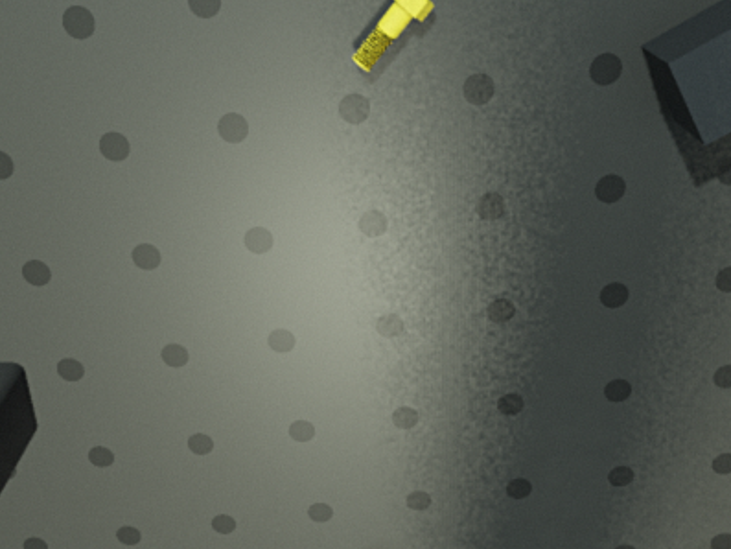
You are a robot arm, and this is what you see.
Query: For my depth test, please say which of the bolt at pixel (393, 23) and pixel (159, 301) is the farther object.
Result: pixel (159, 301)
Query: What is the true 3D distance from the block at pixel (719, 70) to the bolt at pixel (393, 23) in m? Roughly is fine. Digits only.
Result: 0.11
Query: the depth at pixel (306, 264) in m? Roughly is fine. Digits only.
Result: 0.34
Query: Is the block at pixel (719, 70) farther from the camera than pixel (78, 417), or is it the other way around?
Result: pixel (78, 417)
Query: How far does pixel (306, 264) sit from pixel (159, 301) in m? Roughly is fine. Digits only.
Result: 0.06
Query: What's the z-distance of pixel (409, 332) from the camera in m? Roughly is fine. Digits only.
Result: 0.36
